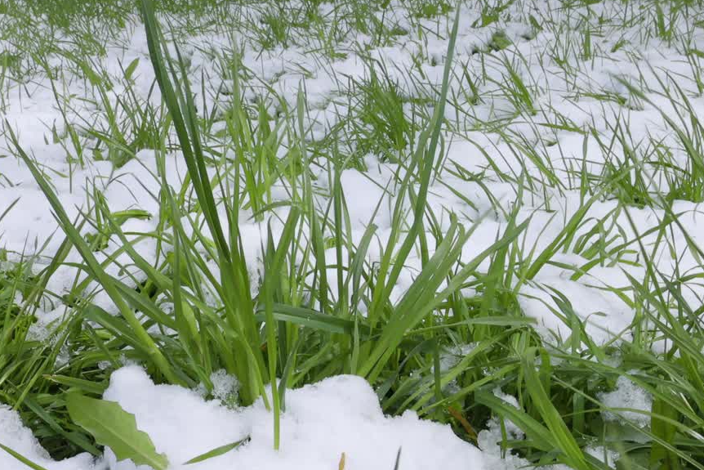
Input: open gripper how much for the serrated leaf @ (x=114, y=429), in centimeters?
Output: Approximately 2.0cm
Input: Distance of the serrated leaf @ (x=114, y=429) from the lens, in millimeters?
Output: Approximately 340mm
